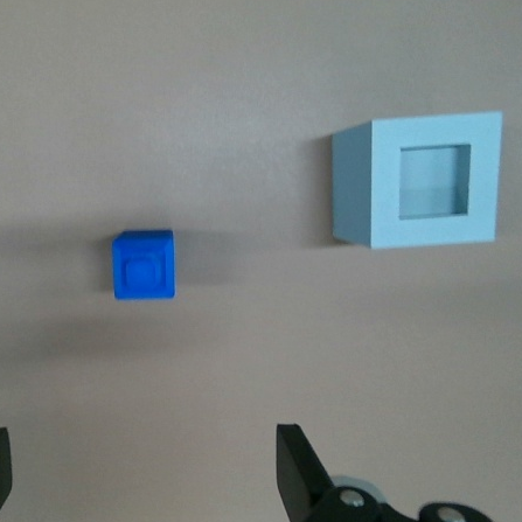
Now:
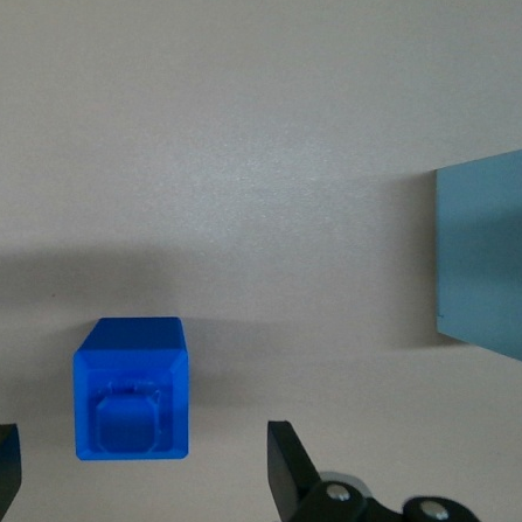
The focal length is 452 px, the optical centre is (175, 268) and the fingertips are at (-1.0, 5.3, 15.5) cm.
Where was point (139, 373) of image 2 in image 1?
[147, 250]
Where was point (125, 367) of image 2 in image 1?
[140, 248]
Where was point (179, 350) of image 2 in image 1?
[168, 238]
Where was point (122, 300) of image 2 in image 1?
[136, 219]
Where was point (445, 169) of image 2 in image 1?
[337, 134]
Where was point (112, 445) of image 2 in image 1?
[134, 286]
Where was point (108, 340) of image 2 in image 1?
[130, 235]
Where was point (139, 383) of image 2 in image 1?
[147, 255]
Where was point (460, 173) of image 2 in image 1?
[346, 136]
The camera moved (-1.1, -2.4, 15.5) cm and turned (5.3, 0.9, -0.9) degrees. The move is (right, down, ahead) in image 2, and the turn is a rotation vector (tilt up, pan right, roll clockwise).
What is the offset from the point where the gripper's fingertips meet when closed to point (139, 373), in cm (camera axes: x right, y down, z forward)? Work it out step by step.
In image 1: (147, 250)
Lens distortion: small
With the camera's turn undone = (147, 250) rotated by (-5.3, -0.9, 0.9) degrees = (140, 291)
Shift in y = 291 - 373 = -82 px
Pixels from centre = 291 - 268 = 23 px
Depth = (focal length * move down - pixels from centre * move ahead) / shift = (452 * (-2.4) - 23 * 15.5) / (-82) = (-1084.8 - 356.5) / (-82) = -1441.3 / (-82) = 17.6 cm
Right of the camera = (x - centre x) * depth / focal length = (139 - 175) * 17.6 / 452 = -1.4 cm
Down from the camera = (y - centre y) * depth / focal length = (373 - 268) * 17.6 / 452 = 4.1 cm
From the fingertips = (right, down, depth) - fingertips = (-1.4, 4.1, 17.6) - (-1.0, 5.3, 15.5) = (-0.4, -1.2, 2.1) cm
If I closed now, would that point be between the fingertips? no
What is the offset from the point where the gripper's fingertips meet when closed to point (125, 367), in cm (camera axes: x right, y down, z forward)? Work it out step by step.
In image 1: (140, 248)
Lens distortion: small
With the camera's turn undone = (140, 248) rotated by (-5.3, -0.9, 0.9) degrees = (133, 289)
Shift in y = 289 - 367 = -78 px
Pixels from centre = 289 - 268 = 21 px
Depth = (focal length * move down - pixels from centre * move ahead) / shift = (452 * (-2.4) - 21 * 15.5) / (-78) = (-1084.8 - 325.5) / (-78) = -1410.3 / (-78) = 18.1 cm
Right of the camera = (x - centre x) * depth / focal length = (125 - 175) * 18.1 / 452 = -2.0 cm
Down from the camera = (y - centre y) * depth / focal length = (367 - 268) * 18.1 / 452 = 4.0 cm
From the fingertips = (right, down, depth) - fingertips = (-2.0, 4.0, 18.1) - (-1.0, 5.3, 15.5) = (-1.0, -1.3, 2.6) cm
If I closed now, would that point be between the fingertips? no
